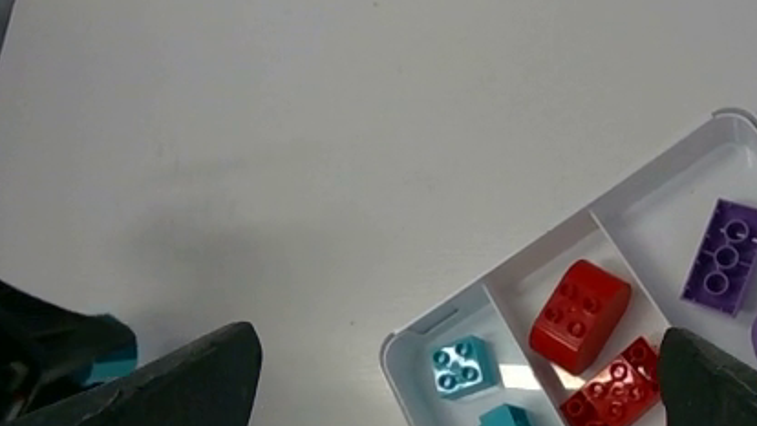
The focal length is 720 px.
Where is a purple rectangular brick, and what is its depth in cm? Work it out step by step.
Pixel: (725, 264)
Endpoints: (708, 308), (745, 204)
Size in the image = sqrt((745 - 708)**2 + (308 - 204)**2) = 110 px
Real size ~ 6.3 cm
Distance from the camera = focal length * real size / size in the image = 720 * 6.3 / 110 = 41.2 cm
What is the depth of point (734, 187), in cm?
43.2
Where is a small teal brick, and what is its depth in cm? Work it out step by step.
Pixel: (463, 364)
Endpoints: (434, 377), (490, 358)
Size in the image = sqrt((490 - 434)**2 + (377 - 358)**2) = 59 px
Real size ~ 3.6 cm
Distance from the camera = focal length * real size / size in the image = 720 * 3.6 / 59 = 43.9 cm
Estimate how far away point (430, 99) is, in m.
0.544
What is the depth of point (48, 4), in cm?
78.2
